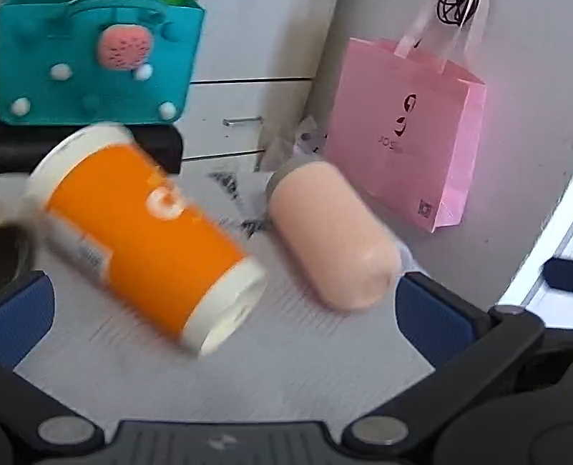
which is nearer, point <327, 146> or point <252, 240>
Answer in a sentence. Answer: Pretty sure it's point <252, 240>.
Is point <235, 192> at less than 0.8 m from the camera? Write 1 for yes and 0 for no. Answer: 1
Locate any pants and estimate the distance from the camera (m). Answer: This photo doesn't show any pants.
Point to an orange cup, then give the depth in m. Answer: <140, 239>, 0.276 m
